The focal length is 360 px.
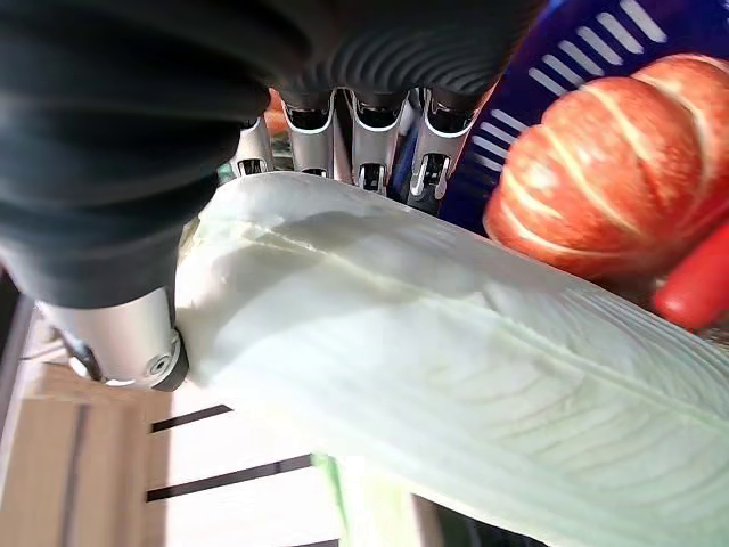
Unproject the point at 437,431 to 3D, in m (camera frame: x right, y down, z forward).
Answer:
(0.023, 0.035, 0.091)

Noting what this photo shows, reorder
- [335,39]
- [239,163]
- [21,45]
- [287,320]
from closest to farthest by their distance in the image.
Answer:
[21,45] → [335,39] → [287,320] → [239,163]

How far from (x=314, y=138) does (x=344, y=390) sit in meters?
0.087

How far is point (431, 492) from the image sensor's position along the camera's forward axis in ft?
0.306

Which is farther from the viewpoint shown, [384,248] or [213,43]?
[384,248]

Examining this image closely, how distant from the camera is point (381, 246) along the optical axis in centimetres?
9.0

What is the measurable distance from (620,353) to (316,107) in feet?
0.359

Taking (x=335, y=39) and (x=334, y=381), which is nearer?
(x=335, y=39)

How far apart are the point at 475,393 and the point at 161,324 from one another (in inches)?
2.93

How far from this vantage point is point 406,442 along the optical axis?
0.089 meters

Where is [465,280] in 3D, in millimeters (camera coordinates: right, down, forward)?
(30, -2, 92)

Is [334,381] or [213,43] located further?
[334,381]

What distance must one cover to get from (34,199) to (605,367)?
118 mm

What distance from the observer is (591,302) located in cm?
10.4

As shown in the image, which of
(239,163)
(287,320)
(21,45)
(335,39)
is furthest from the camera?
(239,163)

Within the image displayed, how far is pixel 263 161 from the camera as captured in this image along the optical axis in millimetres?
128

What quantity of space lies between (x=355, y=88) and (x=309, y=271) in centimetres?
4.2

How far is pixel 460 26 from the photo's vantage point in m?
0.064

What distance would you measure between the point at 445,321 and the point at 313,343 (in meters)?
0.033

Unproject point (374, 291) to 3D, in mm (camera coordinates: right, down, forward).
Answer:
(6, 0, 86)

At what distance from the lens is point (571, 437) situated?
3.60 inches

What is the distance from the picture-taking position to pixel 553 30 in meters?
0.276

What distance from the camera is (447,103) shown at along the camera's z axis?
0.106 meters
